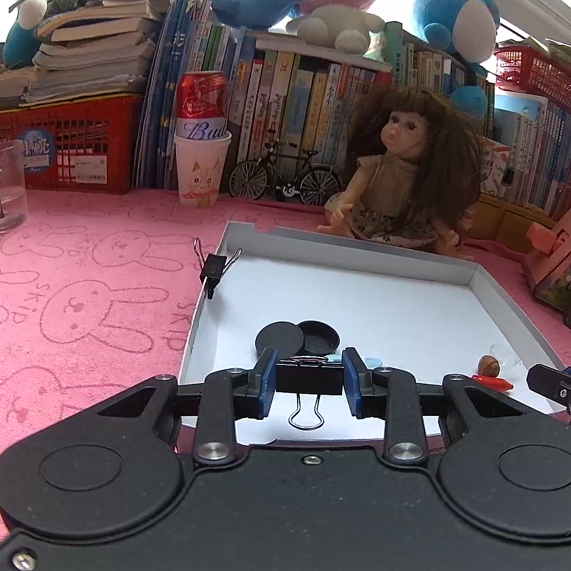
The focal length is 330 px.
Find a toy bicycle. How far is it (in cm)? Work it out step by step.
Location: (315, 183)
Opposite edges: (235, 167), (338, 176)
Apparent size = sqrt((338 - 235)^2 + (176 - 167)^2) = 103 px
Actual size: about 15.7 cm
Depth = focal length * actual size / apparent size = 330 * 15.7 / 103 = 50.3 cm
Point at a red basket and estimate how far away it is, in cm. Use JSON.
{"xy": [95, 131], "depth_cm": 36.3}
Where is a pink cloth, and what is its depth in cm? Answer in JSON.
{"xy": [112, 264], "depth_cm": 26.7}
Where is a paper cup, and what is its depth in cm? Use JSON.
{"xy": [200, 159], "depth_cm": 37.2}
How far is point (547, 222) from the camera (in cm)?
53.8
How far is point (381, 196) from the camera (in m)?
0.42
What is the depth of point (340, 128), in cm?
46.6
